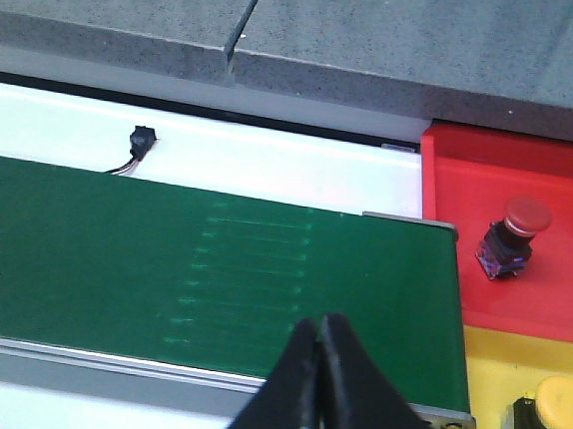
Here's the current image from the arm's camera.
1. If someone viewed this photo upside down, would the red-capped button @ x=529, y=216 look lower than the yellow button @ x=566, y=407 to them? Format: JSON
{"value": "yes"}
2. If the left half of the photo were blacked out, could you still see the red-capped button @ x=529, y=216? Format: JSON
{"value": "yes"}
3. Would a rule saying the gripper must be to the right of the red-capped button @ x=529, y=216, in the camera's view, be satisfied? Format: JSON
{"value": "no"}
4. In a list sorted by decreasing x-coordinate, would an object exactly at the image centre come before or after the yellow button @ x=566, y=407? Format: JSON
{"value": "after"}
5. If a loop walks image rows from top to bottom, which of the red-capped button @ x=529, y=216 or the yellow button @ x=566, y=407 does it hit first? Format: JSON
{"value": "the red-capped button"}
